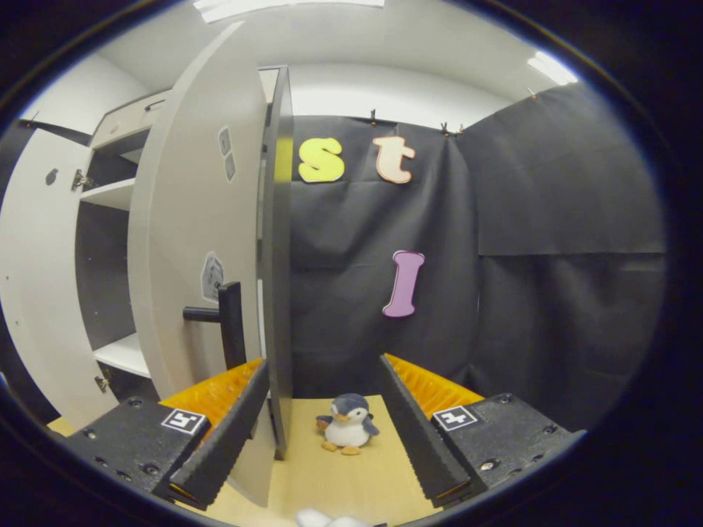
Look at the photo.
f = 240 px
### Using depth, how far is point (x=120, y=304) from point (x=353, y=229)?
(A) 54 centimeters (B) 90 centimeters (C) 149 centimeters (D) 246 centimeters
B

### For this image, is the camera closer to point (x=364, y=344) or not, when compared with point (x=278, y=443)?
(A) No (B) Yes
A

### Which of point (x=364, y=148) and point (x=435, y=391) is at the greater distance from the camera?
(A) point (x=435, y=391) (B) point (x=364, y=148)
B

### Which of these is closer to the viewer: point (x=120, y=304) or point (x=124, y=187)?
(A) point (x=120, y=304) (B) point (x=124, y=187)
B

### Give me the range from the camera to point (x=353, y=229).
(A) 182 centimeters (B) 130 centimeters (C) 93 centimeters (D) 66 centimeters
C

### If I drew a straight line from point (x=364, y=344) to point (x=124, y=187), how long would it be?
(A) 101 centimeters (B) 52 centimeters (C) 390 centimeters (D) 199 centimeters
A

